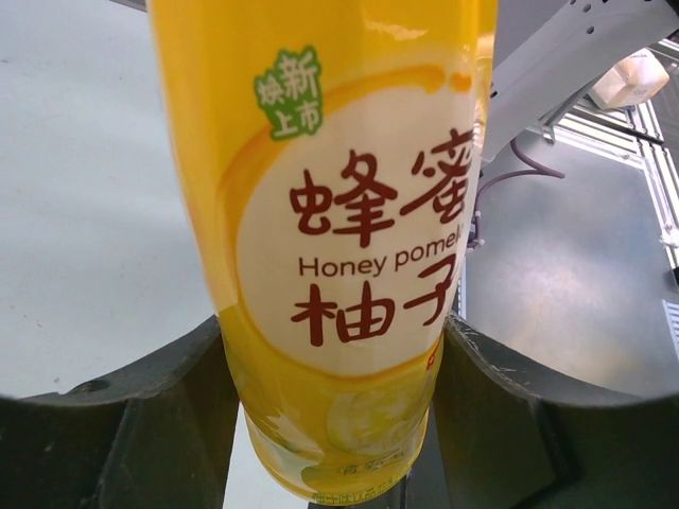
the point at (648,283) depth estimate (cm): 63.7
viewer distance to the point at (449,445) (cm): 11.0
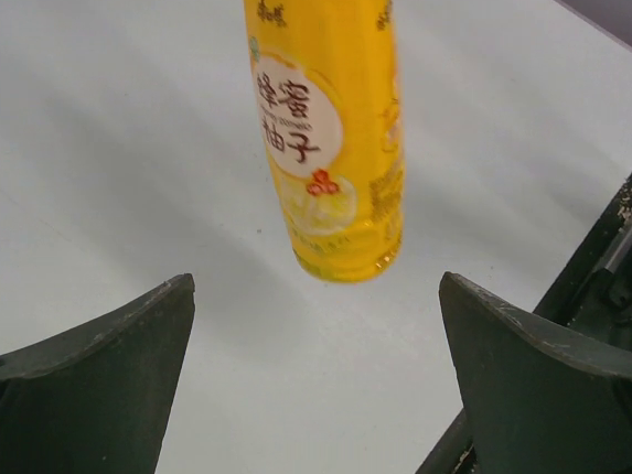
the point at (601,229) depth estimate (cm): 45.9
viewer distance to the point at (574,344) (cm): 8.5
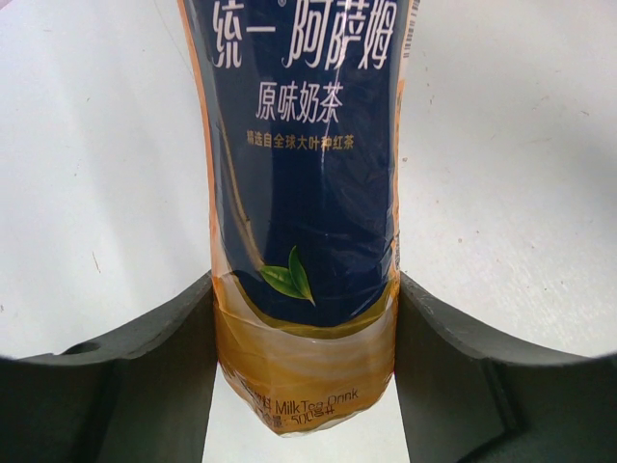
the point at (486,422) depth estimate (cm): 6.2
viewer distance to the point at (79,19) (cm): 45.6
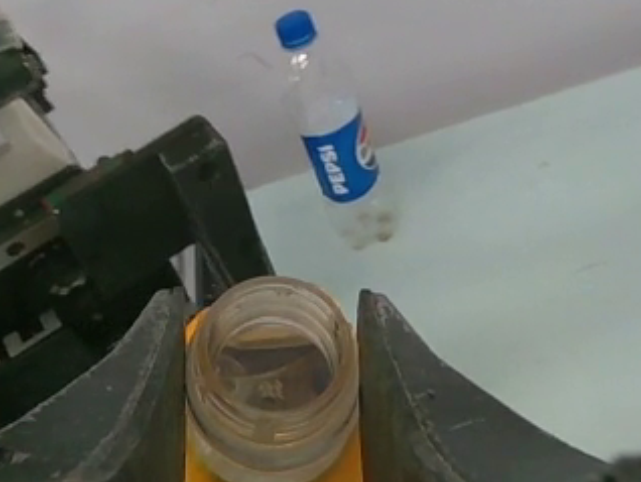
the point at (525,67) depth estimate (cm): 88.9
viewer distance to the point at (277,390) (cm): 14.6
